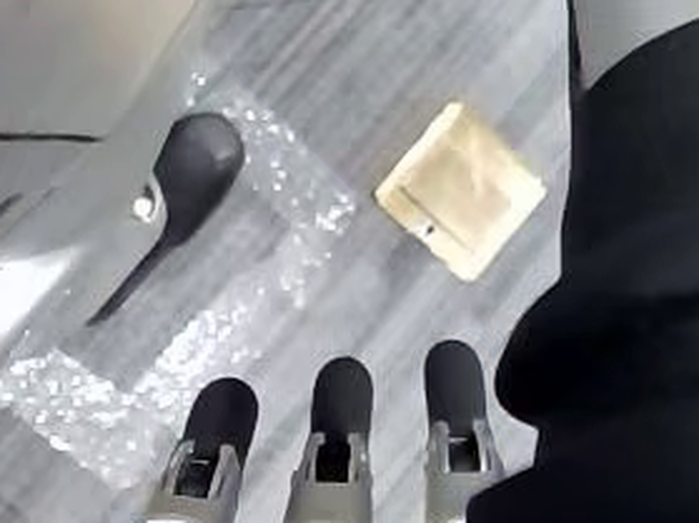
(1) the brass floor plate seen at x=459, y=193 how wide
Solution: Roughly 11.8 cm.
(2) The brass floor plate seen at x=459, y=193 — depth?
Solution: Roughly 65.4 cm.
